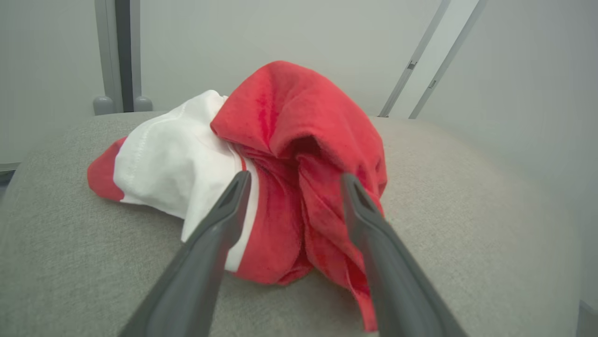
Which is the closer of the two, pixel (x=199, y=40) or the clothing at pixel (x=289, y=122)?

When pixel (x=199, y=40) and the clothing at pixel (x=289, y=122) are compared by distance to the camera, the closer is the clothing at pixel (x=289, y=122).

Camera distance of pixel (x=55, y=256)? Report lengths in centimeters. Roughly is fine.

The estimated depth of pixel (x=55, y=256) from the camera is 15 cm.

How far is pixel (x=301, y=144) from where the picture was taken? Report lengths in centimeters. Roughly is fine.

In camera coordinates, pixel (x=301, y=144) has a depth of 13 cm.

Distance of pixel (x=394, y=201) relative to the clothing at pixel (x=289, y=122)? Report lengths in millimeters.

The actual distance between the clothing at pixel (x=289, y=122) and pixel (x=394, y=201) is close to 204 mm.

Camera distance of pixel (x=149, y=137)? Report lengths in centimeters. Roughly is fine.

From where the picture was taken, pixel (x=149, y=137) is about 16 cm away.

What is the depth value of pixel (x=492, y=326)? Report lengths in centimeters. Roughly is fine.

Pixel (x=492, y=326) appears at a camera distance of 18 cm.

